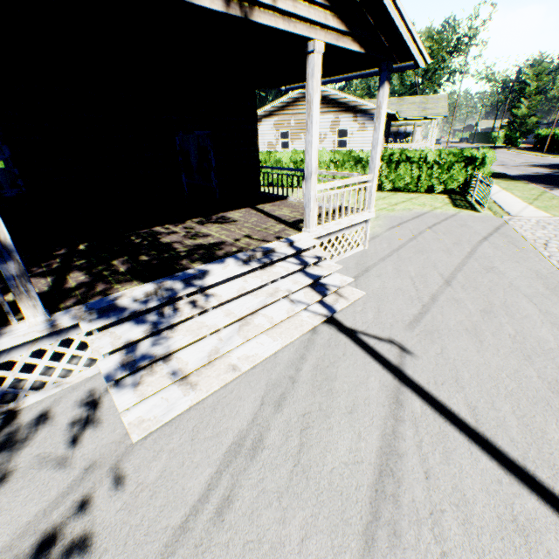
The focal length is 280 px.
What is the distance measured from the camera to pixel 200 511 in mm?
2559

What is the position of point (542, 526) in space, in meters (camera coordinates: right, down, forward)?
(2.27, 2.12, 2.40)

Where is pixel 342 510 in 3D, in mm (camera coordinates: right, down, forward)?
(575, 2099, 2539)

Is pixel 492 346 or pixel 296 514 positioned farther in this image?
pixel 492 346

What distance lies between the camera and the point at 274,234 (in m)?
6.57

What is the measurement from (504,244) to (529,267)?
1.78 metres

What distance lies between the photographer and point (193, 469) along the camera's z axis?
9.46 ft

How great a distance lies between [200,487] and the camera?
273 cm

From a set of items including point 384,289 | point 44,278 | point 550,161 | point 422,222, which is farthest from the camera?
point 550,161

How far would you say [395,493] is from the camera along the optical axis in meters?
2.65

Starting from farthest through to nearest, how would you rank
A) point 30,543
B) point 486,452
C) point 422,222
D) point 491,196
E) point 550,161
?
point 550,161
point 491,196
point 422,222
point 486,452
point 30,543

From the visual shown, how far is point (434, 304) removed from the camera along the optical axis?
555cm

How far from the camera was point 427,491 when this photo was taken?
105 inches

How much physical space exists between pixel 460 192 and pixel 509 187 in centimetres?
327

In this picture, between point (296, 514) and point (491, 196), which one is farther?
point (491, 196)

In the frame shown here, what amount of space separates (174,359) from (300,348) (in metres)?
1.91

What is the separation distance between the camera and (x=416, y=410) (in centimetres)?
343

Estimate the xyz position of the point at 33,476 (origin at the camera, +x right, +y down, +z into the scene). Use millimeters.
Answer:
(-2517, 2016, 2861)

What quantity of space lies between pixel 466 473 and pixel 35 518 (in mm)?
4102

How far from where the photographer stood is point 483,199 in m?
11.9

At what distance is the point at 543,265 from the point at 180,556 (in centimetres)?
919

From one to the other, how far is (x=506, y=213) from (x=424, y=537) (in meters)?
12.8

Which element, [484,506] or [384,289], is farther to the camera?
[384,289]
